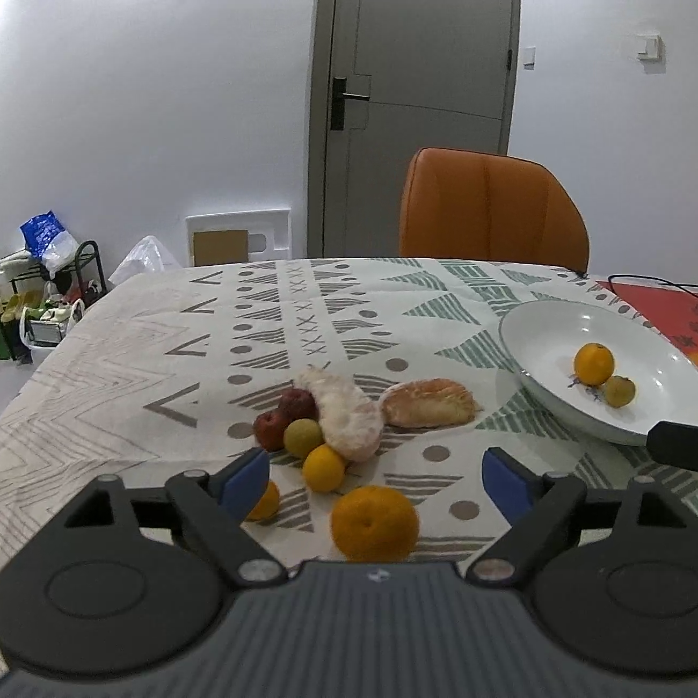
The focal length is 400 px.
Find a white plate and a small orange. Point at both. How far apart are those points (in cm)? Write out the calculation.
White plate: pixel (543, 335), depth ≈ 35.9 cm
Small orange: pixel (373, 522), depth ≈ 17.3 cm
Offset in the image plane ≈ 18.7 cm
Depth offset = 35.9 - 17.3 = 18.6 cm
Total distance = sqrt(offset in the image plane^2 + depth offset^2) = sqrt(18.7^2 + 18.6^2) = 26.4 cm
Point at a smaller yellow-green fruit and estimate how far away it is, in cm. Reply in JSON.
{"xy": [302, 437], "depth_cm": 23.3}
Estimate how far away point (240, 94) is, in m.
1.288
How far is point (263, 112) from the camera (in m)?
1.353
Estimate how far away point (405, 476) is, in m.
0.238
